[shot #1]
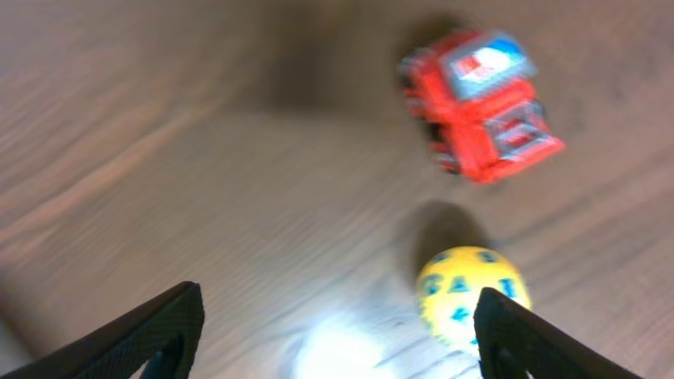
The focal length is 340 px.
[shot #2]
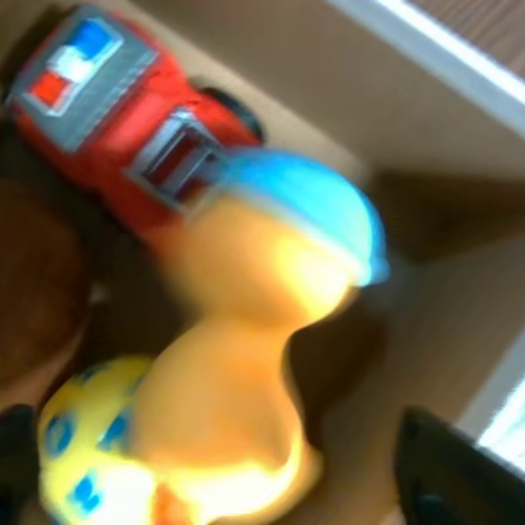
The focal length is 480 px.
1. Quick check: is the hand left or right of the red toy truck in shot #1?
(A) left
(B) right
A
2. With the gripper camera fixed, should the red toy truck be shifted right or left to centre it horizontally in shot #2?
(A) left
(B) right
B
